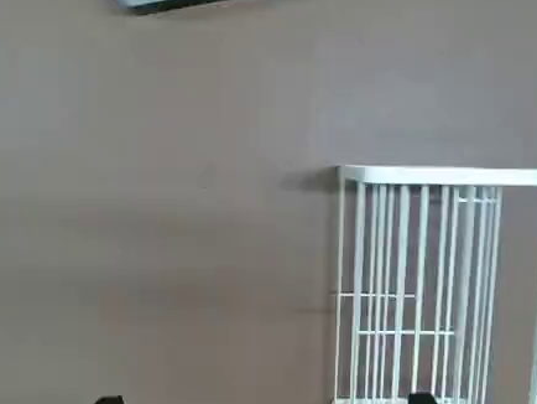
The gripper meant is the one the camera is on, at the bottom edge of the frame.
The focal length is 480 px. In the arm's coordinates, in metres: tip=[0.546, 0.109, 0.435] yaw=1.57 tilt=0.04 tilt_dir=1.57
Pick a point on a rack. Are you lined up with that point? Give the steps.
Rack: pixel (453, 175)
Spot straight below the gripper: (278, 233)
Offset right in the picture ~ 0.146 m
Offset up in the picture ~ 0.069 m
Picture right, in the arm's axes = (cos(yaw), sin(yaw)) = (cos(1.57), sin(1.57)) = (0.001, 1.000)
Picture up, in the arm's axes = (-sin(yaw), cos(yaw)) = (-1.000, 0.001)
Move = offset right * picture right + offset up * picture up = 0.146 * (0.001, 1.000) + 0.069 * (-1.000, 0.001) = (-0.069, 0.146) m
Goal = tip + move = (0.546, 0.109) + (-0.069, 0.146) = (0.477, 0.255) m
Distance to move = sqrt((-0.069)**2 + 0.146**2) = 0.161 m
Lined up (within 0.02 m)? 0.161 >= 0.02, so no
